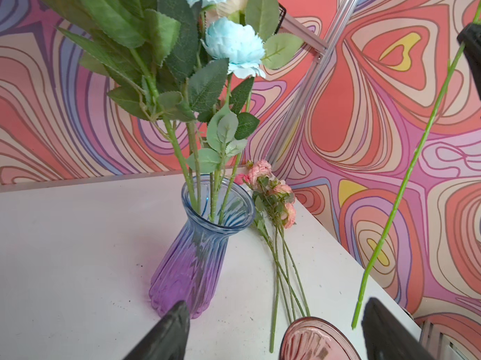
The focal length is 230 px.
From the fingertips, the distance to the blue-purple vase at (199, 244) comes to 24.5 centimetres.
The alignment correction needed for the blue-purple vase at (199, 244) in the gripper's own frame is 10.0 centimetres left and 12.4 centimetres down.
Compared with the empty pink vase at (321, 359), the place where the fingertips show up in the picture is higher.
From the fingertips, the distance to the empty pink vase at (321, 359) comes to 20.2 centimetres.
